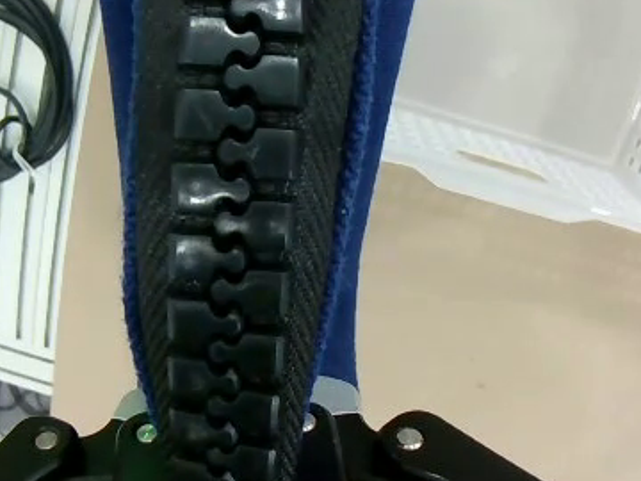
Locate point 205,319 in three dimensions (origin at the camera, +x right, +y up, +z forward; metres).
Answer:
(-0.012, -0.009, 0.069)

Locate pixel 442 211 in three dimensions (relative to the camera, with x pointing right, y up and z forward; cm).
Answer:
(7.4, 1.7, 38.9)

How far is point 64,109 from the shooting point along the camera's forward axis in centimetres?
39.6

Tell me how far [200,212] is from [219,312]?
0.44 inches

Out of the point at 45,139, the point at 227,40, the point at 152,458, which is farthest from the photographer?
the point at 45,139

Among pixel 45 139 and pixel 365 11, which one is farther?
pixel 45 139

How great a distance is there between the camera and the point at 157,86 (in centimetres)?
6.4

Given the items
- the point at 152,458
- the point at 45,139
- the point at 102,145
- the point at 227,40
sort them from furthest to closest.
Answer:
the point at 45,139, the point at 102,145, the point at 152,458, the point at 227,40

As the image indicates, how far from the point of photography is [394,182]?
391mm

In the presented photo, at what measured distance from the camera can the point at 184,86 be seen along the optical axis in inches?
2.47

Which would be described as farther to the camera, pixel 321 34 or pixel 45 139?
pixel 45 139

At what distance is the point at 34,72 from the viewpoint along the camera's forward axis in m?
0.391

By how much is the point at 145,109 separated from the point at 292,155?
16 mm

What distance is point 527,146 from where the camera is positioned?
1.189 feet

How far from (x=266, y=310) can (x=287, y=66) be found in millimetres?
25

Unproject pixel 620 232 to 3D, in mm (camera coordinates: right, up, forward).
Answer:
(182, 3, 365)

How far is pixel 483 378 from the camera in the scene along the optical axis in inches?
16.52

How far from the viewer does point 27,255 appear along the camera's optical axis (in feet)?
1.476

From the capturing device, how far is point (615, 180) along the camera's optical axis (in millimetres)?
358

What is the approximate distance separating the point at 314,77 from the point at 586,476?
1.523ft

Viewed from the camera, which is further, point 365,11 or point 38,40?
point 38,40
